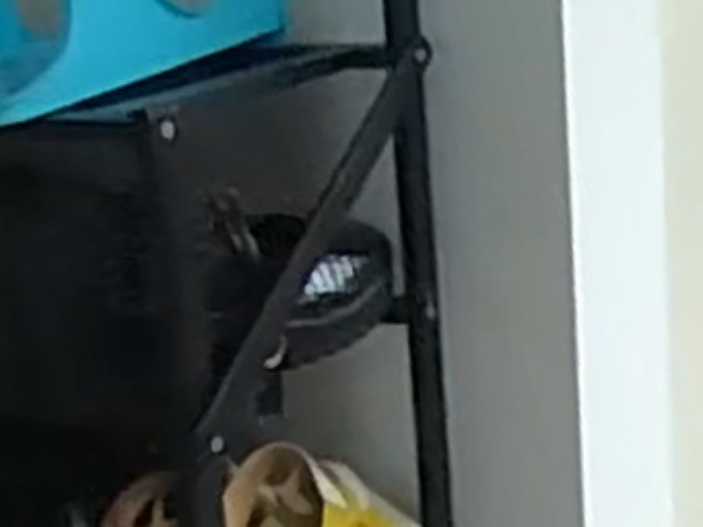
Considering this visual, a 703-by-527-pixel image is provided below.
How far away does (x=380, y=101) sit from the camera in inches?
32.84

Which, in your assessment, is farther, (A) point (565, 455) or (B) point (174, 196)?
(A) point (565, 455)

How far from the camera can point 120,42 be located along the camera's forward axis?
765 mm

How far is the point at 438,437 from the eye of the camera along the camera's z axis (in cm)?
91.3

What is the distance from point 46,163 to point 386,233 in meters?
0.210

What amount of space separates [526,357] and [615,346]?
5.7 centimetres

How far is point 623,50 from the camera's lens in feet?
2.869

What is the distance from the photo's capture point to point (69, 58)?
74.1cm

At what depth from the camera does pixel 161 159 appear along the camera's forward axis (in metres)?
0.711

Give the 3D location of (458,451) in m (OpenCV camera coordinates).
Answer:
(0.064, 0.113, 0.917)

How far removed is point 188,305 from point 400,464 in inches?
8.94

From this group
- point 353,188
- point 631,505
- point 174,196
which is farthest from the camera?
point 631,505

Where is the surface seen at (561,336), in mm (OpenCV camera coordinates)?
(121, 42, 881)

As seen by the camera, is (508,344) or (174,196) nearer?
(174,196)

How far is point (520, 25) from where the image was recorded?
32.96 inches

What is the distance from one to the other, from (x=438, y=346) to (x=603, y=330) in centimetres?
9.6

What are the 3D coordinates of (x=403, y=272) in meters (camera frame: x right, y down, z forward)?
(0.029, 0.005, 0.876)

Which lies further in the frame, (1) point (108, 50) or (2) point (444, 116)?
(2) point (444, 116)

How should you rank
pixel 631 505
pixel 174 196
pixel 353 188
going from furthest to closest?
pixel 631 505
pixel 353 188
pixel 174 196

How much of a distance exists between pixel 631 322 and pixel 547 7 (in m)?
0.202

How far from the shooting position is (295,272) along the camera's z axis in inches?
30.93

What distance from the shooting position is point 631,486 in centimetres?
94.1

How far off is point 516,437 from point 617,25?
0.802 feet
